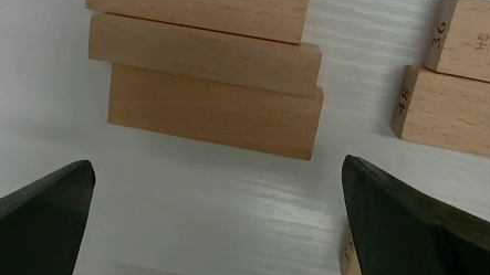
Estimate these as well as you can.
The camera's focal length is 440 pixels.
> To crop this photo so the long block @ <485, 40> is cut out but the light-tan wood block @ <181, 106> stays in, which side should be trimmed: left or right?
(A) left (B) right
B
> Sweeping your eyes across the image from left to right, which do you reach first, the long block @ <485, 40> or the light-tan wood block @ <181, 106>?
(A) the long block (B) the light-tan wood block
B
